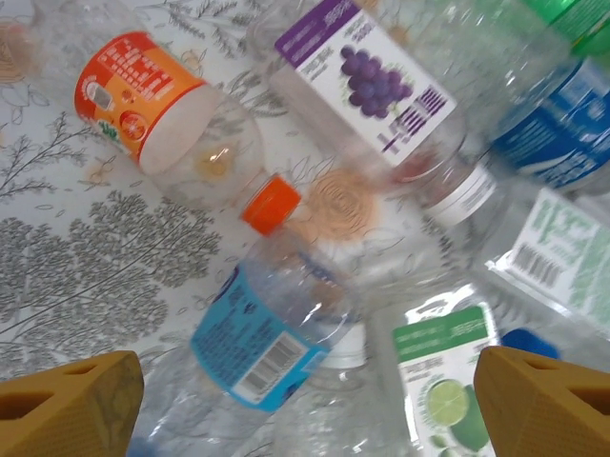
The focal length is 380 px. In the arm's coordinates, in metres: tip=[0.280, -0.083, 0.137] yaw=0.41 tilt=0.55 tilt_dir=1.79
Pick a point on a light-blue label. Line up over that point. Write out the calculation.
Light-blue label: pixel (259, 361)
Going straight down, the gripper lands at: (293, 329)
Error right in the picture: about -0.013 m
Error up in the picture: about -0.013 m
Picture right, in the arm's axes = (cos(yaw), sin(yaw)) = (cos(0.41), sin(0.41)) = (0.917, 0.399)
Picture up, in the arm's axes = (-sin(yaw), cos(yaw)) = (-0.399, 0.917)
Move = error right * picture right + error up * picture up = -0.013 * (0.917, 0.399) + (-0.013) * (-0.399, 0.917) = (-0.007, -0.017) m
Target = tip + move = (0.280, -0.083) + (-0.007, -0.017) = (0.273, -0.100) m
Length of the move = sqrt((-0.007)^2 + (-0.017)^2) = 0.018 m
Lined up already (within 0.02 m)? 0.018 < 0.02, so yes
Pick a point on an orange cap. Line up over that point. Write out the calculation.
Orange cap: pixel (276, 200)
Going straight down, the gripper lands at: (293, 329)
Error right in the picture: about -0.005 m
Error up in the picture: about 0.059 m
Picture right, in the arm's axes = (cos(yaw), sin(yaw)) = (cos(0.41), sin(0.41)) = (0.917, 0.399)
Picture up, in the arm's axes = (-sin(yaw), cos(yaw)) = (-0.399, 0.917)
Move = error right * picture right + error up * picture up = -0.005 * (0.917, 0.399) + 0.059 * (-0.399, 0.917) = (-0.028, 0.052) m
Target = tip + move = (0.280, -0.083) + (-0.028, 0.052) = (0.252, -0.031) m
Length of the move = sqrt((-0.028)^2 + 0.052^2) = 0.059 m
Lined up already (within 0.02 m)? 0.059 >= 0.02, so no
